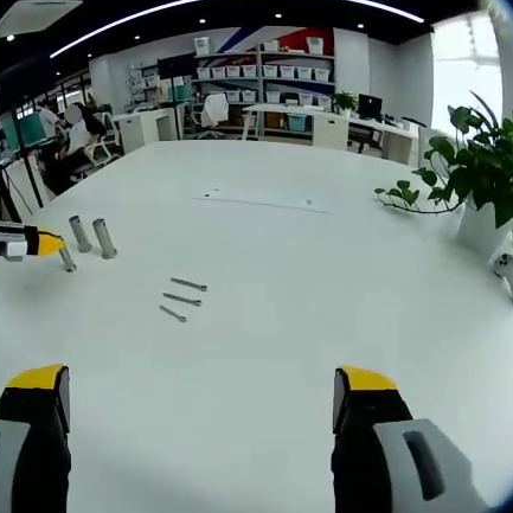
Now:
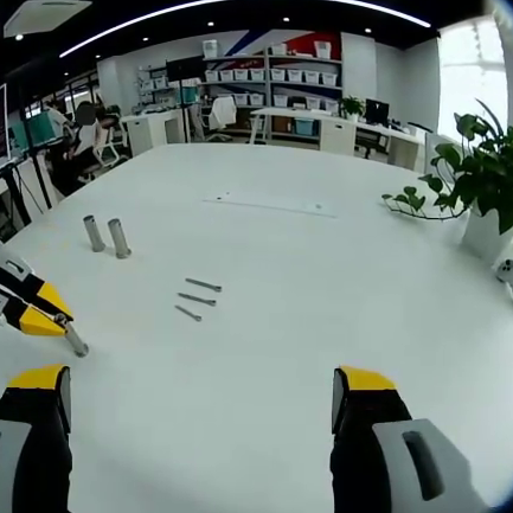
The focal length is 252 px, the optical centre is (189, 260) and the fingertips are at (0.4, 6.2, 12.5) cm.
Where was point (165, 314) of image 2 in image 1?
[152, 316]
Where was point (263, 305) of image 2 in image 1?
[251, 304]
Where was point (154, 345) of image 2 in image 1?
[140, 347]
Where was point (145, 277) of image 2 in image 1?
[130, 278]
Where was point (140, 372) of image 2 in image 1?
[127, 375]
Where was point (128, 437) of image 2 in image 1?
[119, 440]
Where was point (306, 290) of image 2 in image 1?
[296, 288]
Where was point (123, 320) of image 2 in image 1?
[109, 322]
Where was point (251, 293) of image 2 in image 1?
[239, 292]
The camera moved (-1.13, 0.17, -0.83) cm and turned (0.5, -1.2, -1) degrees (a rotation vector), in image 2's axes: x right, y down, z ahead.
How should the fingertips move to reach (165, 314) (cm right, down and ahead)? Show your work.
In image 1: (152, 316)
Lens distortion: small
Corrected for the turn = (152, 316) rotated by (-0.5, 1.2, 1) degrees = (156, 318)
Disparity in x = 156 - 165 = -9 px, too small to triangulate
Depth ≈ 30.1 cm
Right of the camera ≈ -2.9 cm
Down from the camera ≈ 6.6 cm
Offset = (right, down, depth) - fingertips = (-2.9, 6.6, 30.1) - (0.4, 6.2, 12.5) = (-3.3, 0.4, 17.6) cm
Between the fingers? no
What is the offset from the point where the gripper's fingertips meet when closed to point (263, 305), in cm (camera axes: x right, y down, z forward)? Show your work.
In image 1: (251, 304)
Lens distortion: small
Corrected for the turn = (251, 304) rotated by (-0.5, 1.2, 1) degrees = (256, 308)
Disparity in x = 256 - 263 = -7 px, too small to triangulate
Depth ≈ 29.4 cm
Right of the camera ≈ 9.0 cm
Down from the camera ≈ 5.4 cm
Offset = (right, down, depth) - fingertips = (9.0, 5.4, 29.4) - (0.4, 6.2, 12.5) = (8.6, -0.8, 16.9) cm
Between the fingers? no
